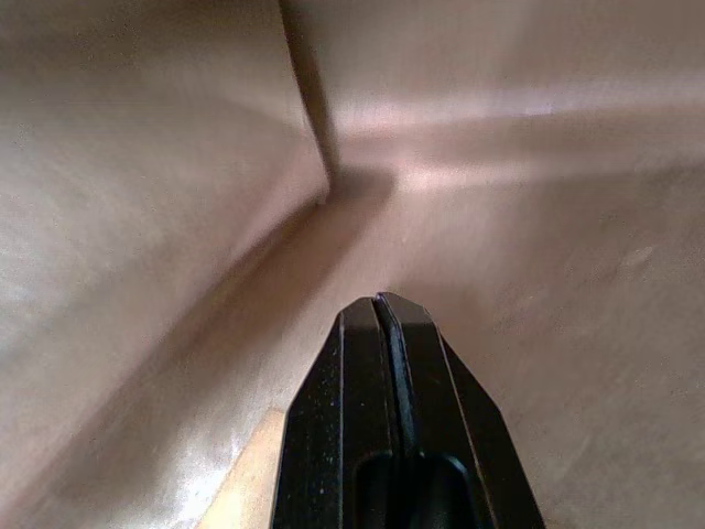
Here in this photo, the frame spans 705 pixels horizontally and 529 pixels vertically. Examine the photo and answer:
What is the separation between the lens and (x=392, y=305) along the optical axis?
83mm

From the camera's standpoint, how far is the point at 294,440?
60 millimetres

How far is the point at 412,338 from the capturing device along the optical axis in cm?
7.3

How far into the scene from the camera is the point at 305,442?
0.199 feet

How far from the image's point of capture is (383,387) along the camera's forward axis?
66mm

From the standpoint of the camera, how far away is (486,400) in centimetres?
6.6

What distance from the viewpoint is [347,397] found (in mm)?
63
